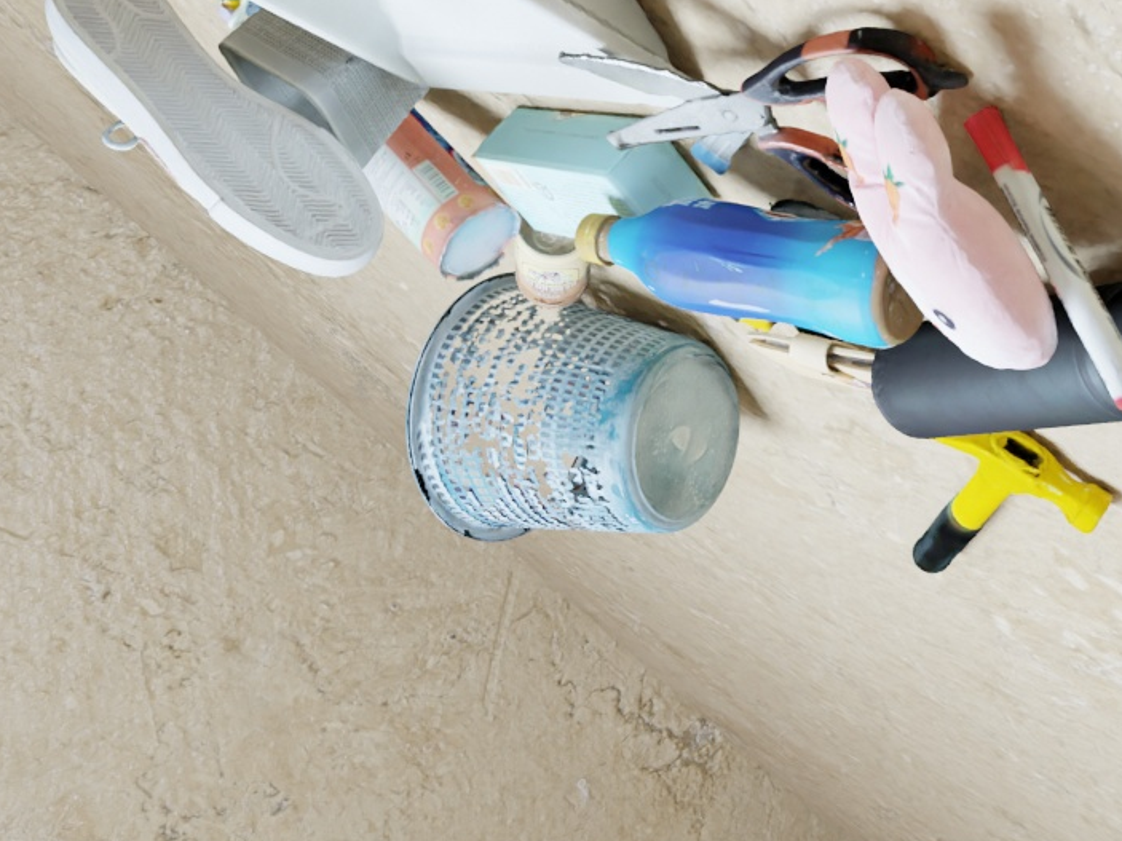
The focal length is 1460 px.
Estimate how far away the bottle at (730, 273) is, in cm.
80.8
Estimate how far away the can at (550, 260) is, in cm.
109.7
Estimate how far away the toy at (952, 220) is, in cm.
64.4
